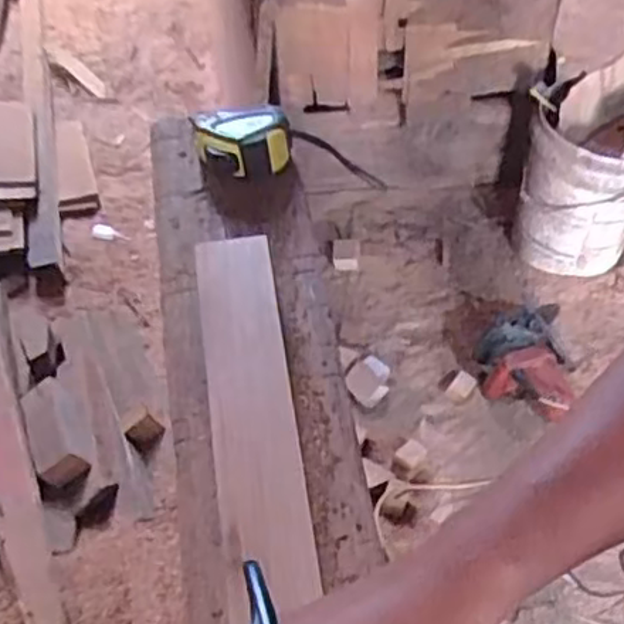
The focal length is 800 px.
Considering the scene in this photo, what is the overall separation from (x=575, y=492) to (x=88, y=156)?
1953 millimetres

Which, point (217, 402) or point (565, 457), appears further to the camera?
point (217, 402)

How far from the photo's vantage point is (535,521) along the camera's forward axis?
0.34 m

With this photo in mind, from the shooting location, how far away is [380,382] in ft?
5.34

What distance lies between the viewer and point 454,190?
207.6 cm

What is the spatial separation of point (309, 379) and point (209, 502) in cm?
12.2

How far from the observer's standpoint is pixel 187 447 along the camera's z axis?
0.57 m

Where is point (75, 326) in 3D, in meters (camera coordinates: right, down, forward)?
(-0.456, 0.043, 1.692)

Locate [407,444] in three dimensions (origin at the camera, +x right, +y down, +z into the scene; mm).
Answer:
(184, 254, 1499)

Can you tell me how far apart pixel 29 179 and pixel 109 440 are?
0.81 metres

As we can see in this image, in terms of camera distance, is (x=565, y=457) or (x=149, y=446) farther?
(x=149, y=446)

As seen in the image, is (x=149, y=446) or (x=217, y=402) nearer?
(x=217, y=402)

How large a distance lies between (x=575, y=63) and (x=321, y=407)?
2345 mm

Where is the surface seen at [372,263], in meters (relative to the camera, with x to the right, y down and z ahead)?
(0.145, -0.102, 1.873)

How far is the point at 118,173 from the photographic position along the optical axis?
2146 mm

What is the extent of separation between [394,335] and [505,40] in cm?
64.7

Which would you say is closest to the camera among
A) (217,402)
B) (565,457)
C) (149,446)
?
(565,457)

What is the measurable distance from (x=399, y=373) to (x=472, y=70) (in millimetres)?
676

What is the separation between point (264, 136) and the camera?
0.73m

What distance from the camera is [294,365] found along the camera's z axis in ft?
2.05

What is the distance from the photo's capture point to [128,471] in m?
1.33

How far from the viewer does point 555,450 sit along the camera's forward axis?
0.36m

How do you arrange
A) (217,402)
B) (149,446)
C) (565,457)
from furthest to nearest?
(149,446) → (217,402) → (565,457)
